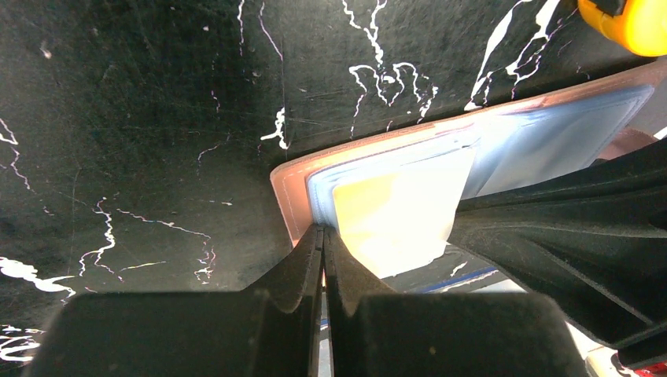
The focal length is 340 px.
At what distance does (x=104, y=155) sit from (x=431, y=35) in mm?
91

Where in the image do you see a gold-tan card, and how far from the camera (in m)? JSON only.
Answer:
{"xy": [397, 208], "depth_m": 0.140}

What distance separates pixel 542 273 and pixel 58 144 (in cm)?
17.7

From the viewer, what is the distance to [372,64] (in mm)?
91

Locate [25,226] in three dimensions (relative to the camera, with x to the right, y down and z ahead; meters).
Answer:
(-0.089, 0.010, 0.099)

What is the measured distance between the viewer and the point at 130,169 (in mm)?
94

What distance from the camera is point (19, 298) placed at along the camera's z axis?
0.127m

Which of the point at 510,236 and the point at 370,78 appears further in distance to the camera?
the point at 510,236

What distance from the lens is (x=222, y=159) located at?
0.102 metres

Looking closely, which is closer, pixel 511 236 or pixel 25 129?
pixel 25 129

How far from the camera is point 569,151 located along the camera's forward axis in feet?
0.489

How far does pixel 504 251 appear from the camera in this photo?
0.150 metres

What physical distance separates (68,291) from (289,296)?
112mm

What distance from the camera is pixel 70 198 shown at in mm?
96

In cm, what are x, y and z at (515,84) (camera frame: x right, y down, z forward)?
(6.5, -3.7, 11.6)

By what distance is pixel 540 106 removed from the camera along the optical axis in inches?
4.86

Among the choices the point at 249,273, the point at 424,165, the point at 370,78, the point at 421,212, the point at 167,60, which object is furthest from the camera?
the point at 249,273

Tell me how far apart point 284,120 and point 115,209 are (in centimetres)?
6.0
